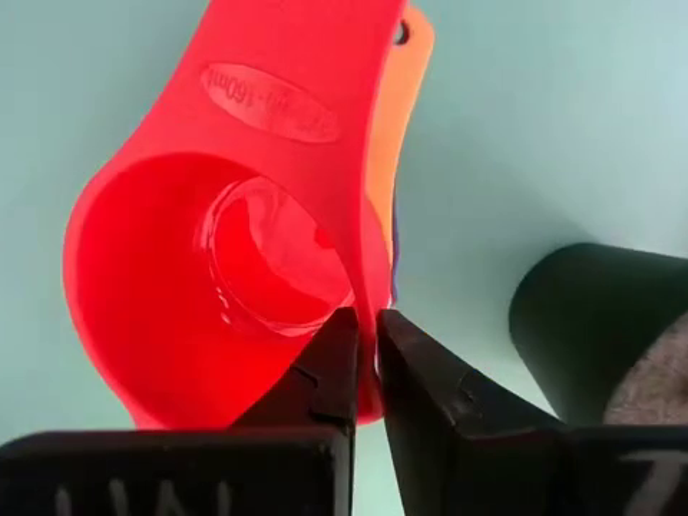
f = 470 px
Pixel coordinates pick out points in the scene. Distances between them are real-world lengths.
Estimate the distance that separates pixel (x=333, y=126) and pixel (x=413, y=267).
Approximately 15.4 cm.
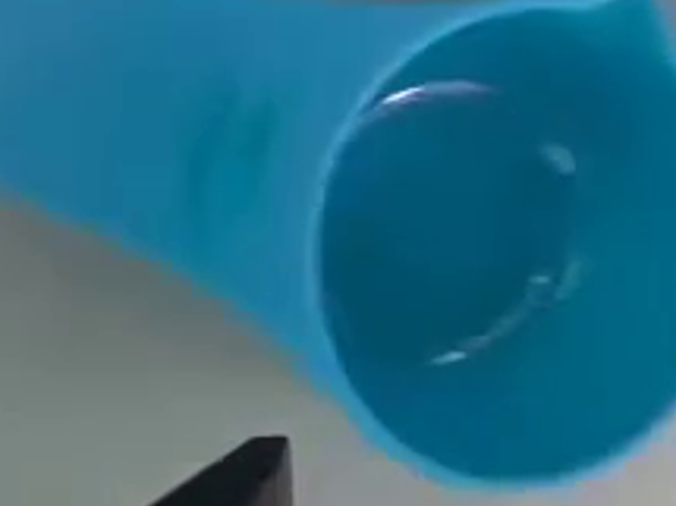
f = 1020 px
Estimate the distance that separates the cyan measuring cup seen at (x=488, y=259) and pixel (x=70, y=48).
Approximately 8.2 cm.
